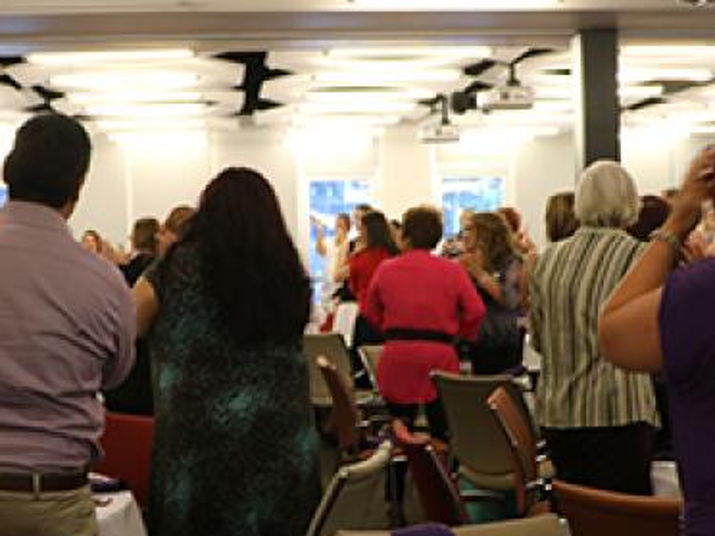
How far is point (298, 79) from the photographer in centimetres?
1552

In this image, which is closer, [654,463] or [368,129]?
[654,463]

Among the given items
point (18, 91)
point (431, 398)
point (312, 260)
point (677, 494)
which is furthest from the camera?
point (312, 260)

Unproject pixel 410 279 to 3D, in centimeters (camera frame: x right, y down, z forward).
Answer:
(26, 6, 733)

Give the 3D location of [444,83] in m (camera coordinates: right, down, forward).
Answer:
(0.95, -2.00, 15.89)

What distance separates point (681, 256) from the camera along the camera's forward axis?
2.61 metres

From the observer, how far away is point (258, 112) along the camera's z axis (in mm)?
19031

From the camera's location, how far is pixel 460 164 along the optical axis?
860 inches

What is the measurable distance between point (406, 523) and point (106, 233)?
562 inches

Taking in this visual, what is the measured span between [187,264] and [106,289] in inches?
23.6

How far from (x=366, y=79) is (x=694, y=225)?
12.6 meters

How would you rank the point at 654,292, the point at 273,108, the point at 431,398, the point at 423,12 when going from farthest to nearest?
the point at 273,108 → the point at 423,12 → the point at 431,398 → the point at 654,292

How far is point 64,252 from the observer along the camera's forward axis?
3.09m

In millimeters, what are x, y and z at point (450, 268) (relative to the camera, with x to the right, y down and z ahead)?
(465, -1, 7343)

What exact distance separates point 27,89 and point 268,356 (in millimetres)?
12707

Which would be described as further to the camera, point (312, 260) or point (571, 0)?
point (312, 260)

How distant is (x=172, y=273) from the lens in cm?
375

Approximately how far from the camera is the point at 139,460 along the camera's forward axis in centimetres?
477

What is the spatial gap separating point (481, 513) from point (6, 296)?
3824 millimetres

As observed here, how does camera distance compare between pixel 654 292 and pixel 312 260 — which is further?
pixel 312 260

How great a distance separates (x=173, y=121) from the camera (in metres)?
18.9

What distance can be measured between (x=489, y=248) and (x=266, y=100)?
398 inches

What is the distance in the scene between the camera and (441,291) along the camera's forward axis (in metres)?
7.32
